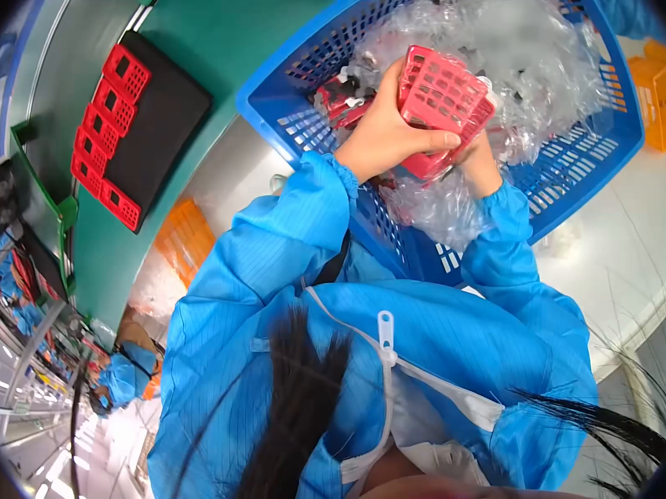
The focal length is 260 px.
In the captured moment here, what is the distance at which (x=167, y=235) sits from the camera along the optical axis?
1.047 m

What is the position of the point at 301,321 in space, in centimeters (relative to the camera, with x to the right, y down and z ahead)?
(-2.2, 5.1, 17.4)

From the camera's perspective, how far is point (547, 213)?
0.342 meters

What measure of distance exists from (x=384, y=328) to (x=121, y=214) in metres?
0.542

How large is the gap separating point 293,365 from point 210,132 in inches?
15.13

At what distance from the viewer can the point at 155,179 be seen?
36.6cm

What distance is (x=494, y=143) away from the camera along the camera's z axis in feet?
1.526

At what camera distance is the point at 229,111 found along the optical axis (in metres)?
0.344

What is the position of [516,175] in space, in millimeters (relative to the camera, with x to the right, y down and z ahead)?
(427, -169, 465)

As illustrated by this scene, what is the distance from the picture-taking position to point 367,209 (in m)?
0.441

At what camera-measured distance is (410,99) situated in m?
0.206

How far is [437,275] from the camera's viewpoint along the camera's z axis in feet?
1.552

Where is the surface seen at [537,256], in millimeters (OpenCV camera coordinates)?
(938, 38, 898)

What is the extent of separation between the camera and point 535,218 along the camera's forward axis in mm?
358

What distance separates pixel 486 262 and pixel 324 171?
0.229 metres
